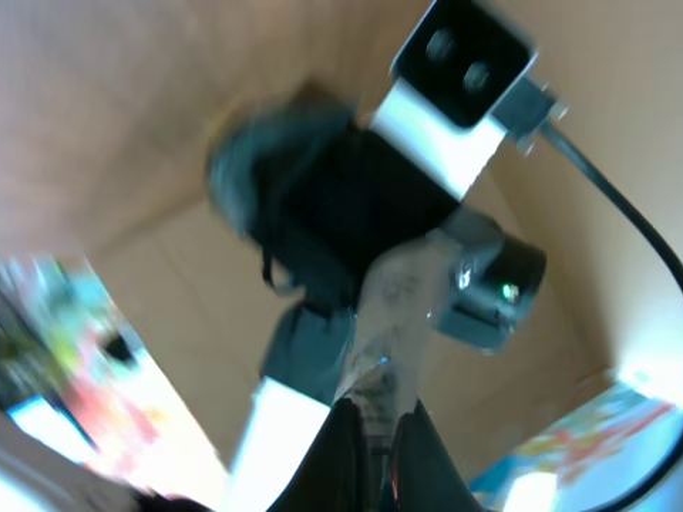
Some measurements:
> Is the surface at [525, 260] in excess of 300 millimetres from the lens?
no
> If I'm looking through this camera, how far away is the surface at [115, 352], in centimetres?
~134.5 centimetres
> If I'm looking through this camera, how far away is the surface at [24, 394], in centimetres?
~204.4 centimetres
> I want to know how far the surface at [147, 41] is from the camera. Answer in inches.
~14.4 inches
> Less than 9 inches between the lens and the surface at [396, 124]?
yes
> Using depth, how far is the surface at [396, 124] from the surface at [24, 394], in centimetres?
~239.0 centimetres
